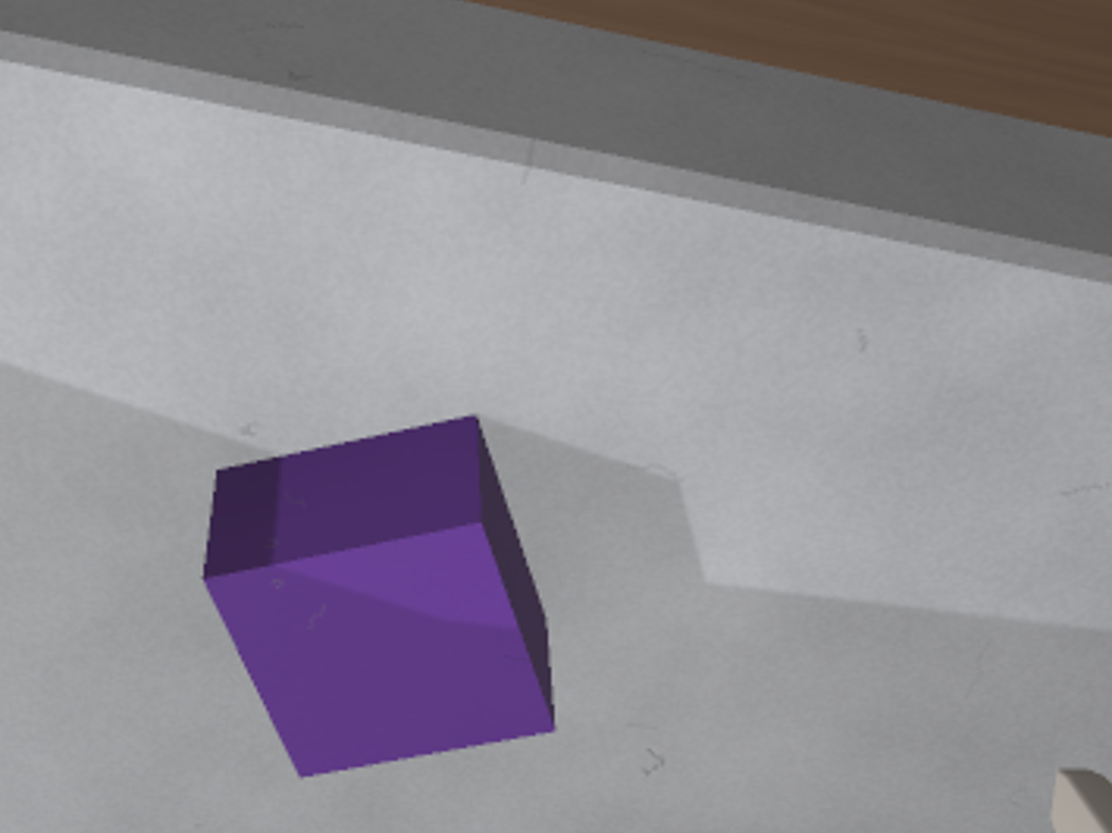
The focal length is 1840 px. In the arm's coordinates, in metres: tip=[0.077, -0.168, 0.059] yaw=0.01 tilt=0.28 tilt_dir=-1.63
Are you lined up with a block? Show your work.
Block: at (380, 599)
Spot straight below the gripper: (389, 352)
Error right in the image ~ -0.001 m
Error up in the image ~ -0.019 m
Image right, in the arm's axes = (cos(yaw), sin(yaw)) = (cos(0.01), sin(0.01)) = (1.000, 0.010)
Image up, in the arm's axes = (-sin(yaw), cos(yaw)) = (-0.010, 1.000)
Move = error right * image right + error up * image up = -0.001 * (1.000, 0.010) + (-0.019) * (-0.010, 1.000) = (-0.001, -0.019) m
Goal = tip + move = (0.077, -0.168) + (-0.001, -0.019) = (0.076, -0.187) m
Length of the move = sqrt((-0.001)**2 + (-0.019)**2) = 0.019 m
Lined up (within 0.02 m)? 0.019 < 0.02, so yes
